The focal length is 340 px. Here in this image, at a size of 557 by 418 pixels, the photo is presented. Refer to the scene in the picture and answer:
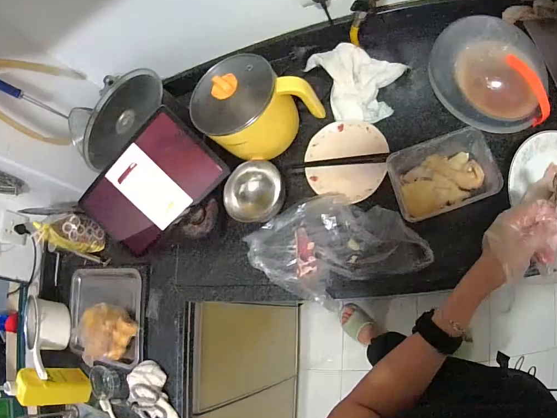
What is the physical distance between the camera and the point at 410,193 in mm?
510

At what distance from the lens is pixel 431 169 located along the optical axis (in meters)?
0.500

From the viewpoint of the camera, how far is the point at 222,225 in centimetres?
65.1

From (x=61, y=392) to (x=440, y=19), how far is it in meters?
1.163

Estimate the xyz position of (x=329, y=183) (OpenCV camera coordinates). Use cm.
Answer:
(9.2, -4.5, 60.2)

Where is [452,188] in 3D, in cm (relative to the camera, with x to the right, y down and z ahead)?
(29.1, -3.2, 51.1)

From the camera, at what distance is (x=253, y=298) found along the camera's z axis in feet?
2.009

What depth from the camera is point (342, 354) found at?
4.077 feet

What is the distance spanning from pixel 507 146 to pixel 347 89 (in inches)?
12.83

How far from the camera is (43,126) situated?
0.591 metres

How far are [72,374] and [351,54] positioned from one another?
96.6cm

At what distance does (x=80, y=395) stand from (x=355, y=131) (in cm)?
86.4

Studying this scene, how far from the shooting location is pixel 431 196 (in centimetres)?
50.8

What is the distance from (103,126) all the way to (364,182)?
0.536 metres

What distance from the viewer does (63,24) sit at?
2.168 feet

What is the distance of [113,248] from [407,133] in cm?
69.9

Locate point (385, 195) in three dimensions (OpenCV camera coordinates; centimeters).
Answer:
(18.3, -2.3, 55.7)

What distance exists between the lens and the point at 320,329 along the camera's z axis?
1279 millimetres
